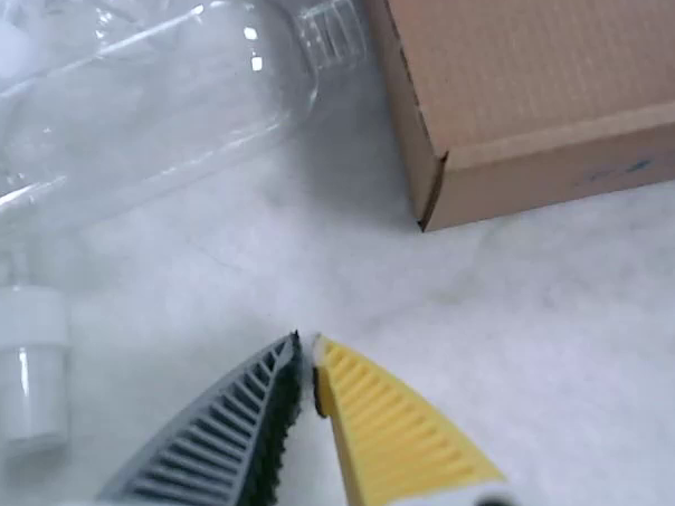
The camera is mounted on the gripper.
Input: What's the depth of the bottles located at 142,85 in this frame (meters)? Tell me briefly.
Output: Close to 0.156 metres.
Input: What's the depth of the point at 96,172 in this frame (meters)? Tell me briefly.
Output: Close to 0.151 metres.
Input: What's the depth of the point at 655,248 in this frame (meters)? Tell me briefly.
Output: Close to 0.139 metres.
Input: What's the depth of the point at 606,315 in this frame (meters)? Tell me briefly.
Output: Close to 0.137 metres.
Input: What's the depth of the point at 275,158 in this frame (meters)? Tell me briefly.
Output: Close to 0.149 metres.
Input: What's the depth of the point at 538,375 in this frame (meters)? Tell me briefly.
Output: Close to 0.135 metres.
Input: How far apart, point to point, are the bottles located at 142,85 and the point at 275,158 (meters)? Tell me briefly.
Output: That's roughly 0.048 metres.
